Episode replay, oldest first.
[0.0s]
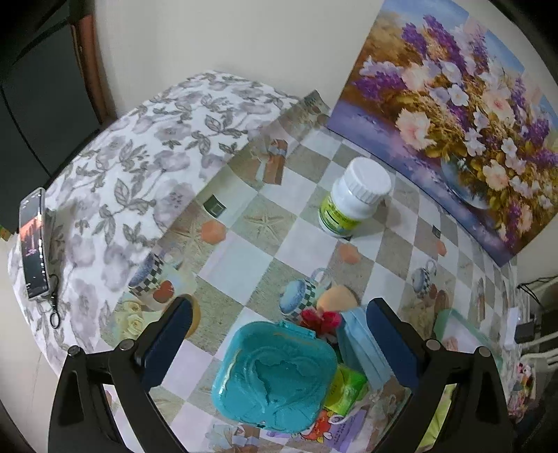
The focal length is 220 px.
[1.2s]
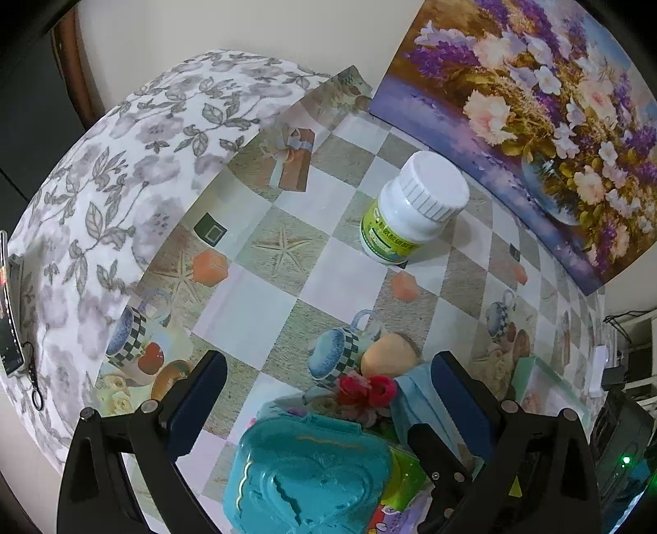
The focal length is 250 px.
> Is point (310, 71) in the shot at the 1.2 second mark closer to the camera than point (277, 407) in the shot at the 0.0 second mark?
no
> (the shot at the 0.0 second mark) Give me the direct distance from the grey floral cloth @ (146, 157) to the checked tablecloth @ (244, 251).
23.3 cm
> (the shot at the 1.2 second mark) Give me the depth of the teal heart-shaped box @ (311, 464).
9.5 cm
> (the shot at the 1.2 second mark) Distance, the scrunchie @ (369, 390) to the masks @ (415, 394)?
3.4 cm
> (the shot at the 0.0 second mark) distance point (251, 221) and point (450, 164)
38.8 cm
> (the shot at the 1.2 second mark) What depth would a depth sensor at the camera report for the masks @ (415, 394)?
16.1 cm
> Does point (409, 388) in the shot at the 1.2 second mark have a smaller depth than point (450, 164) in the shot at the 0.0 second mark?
yes
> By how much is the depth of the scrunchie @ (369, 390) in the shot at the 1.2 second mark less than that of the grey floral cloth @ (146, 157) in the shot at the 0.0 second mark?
11.6 cm
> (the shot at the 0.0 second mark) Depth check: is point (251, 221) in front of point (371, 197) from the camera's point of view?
no
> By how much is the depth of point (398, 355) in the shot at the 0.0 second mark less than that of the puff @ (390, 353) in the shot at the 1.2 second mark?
12.3 cm
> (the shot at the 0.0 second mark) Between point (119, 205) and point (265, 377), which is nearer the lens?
point (265, 377)
